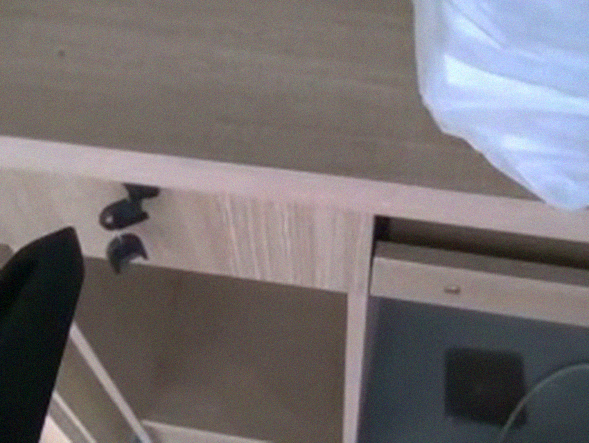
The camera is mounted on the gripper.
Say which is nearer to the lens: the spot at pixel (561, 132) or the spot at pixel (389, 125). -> The spot at pixel (561, 132).
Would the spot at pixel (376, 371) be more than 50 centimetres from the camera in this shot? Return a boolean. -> True
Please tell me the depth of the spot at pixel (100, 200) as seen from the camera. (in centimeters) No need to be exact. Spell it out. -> Forty-six centimetres.
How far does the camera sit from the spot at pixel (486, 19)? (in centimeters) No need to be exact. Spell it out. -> Thirty-one centimetres.
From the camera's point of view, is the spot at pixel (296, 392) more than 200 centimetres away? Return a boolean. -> False
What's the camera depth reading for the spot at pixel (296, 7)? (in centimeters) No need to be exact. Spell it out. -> Forty-six centimetres.
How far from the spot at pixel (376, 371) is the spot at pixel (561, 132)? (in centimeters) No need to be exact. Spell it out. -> Seventy-four centimetres.
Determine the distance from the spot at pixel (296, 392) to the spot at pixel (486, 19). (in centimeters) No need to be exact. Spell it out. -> Sixty-eight centimetres.
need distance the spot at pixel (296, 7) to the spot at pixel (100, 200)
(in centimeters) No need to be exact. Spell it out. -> Seventeen centimetres.
